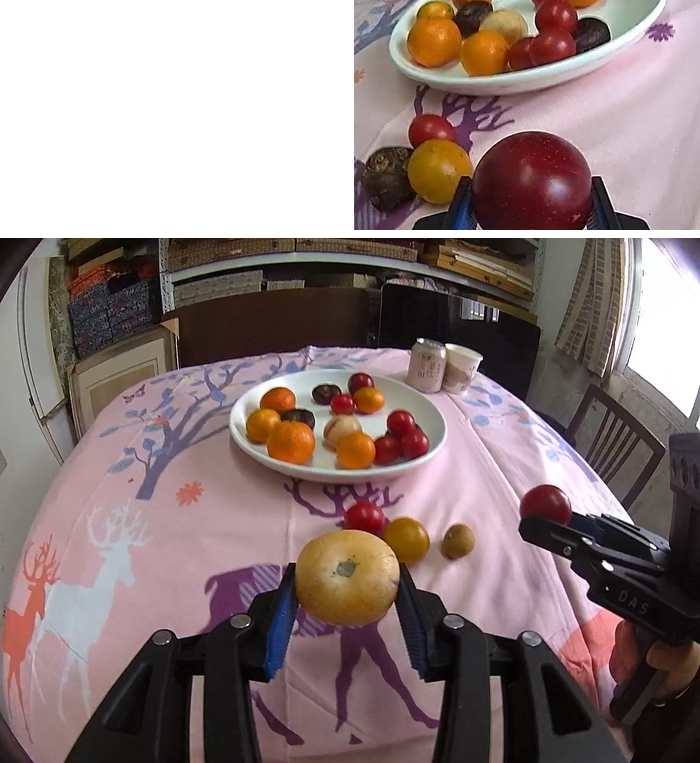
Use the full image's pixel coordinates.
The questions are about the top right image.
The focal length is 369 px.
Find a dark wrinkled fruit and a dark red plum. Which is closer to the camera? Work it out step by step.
Dark wrinkled fruit: at (387, 170), depth ≈ 21.0 cm
Dark red plum: at (531, 192), depth ≈ 9.5 cm
Compare the depths: 9.5 < 21.0
Answer: dark red plum
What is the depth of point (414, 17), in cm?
35.9
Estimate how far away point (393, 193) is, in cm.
20.2
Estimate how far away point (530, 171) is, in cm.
9.7
